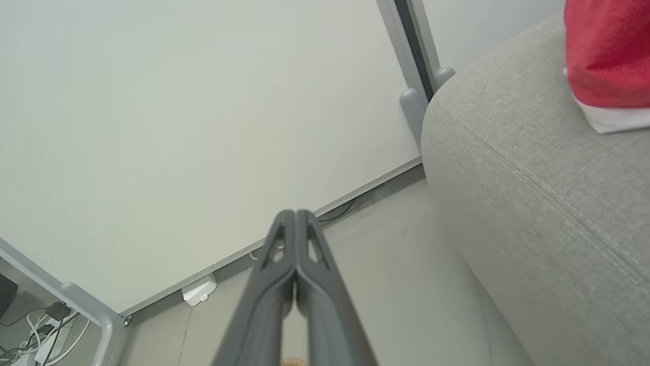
lens-to-seat at <573, 198> distance: 22.3 centimetres
lens-to-spot at <403, 89> distance: 68.9 centimetres
lens-to-spot at <120, 267> distance: 76.3 centimetres
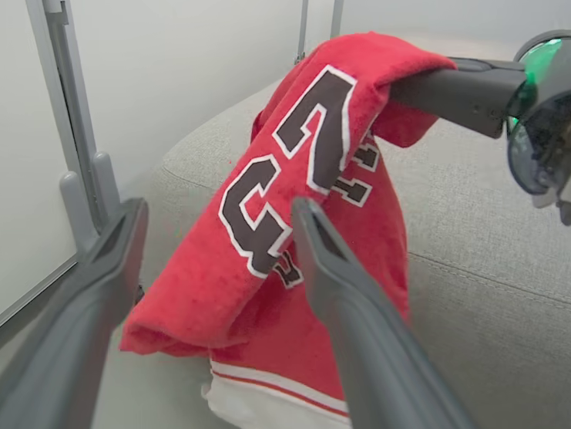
lens-to-spot at <345, 0> distance: 139.1 centimetres
lens-to-spot at <31, 229> distance: 55.5 centimetres
lens-to-seat at <547, 288> distance: 32.0 centimetres
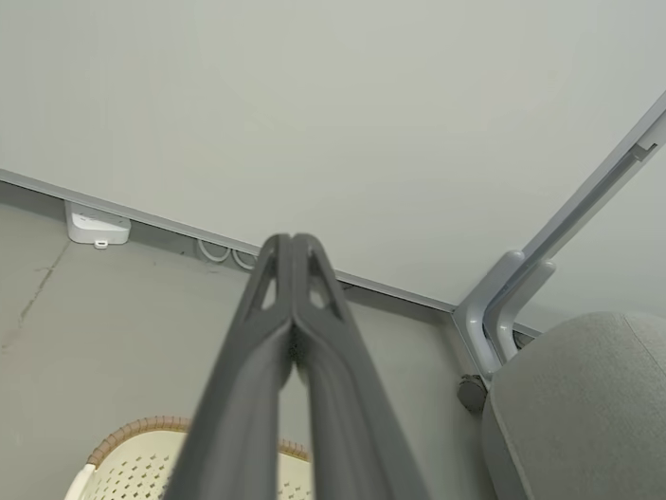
lens-to-seat at <645, 448> distance: 50.6 centimetres
lens-to-spot at <432, 265> distance: 86.1 centimetres
lens-to-spot at <117, 465> distance: 41.2 centimetres
